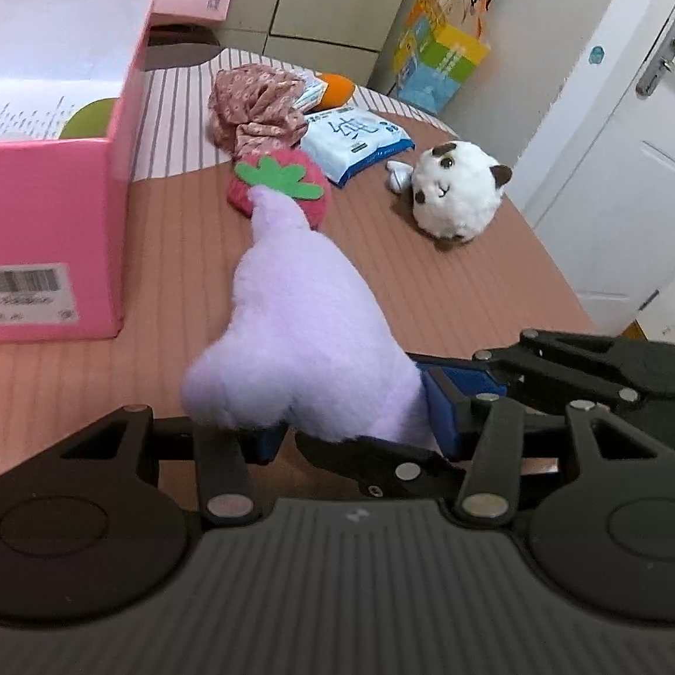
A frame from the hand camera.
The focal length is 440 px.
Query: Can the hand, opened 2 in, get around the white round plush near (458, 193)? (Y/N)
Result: N
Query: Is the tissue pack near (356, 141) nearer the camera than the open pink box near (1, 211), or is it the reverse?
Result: The open pink box, I think.
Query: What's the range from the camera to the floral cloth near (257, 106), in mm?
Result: The depth is 268 mm.
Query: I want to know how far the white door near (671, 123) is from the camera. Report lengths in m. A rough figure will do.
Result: Depth: 0.71 m.
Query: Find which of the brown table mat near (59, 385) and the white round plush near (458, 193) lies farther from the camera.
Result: The white round plush is further away.
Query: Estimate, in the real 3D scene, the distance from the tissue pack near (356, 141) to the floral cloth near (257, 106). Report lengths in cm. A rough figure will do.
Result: Straight line: 10 cm.
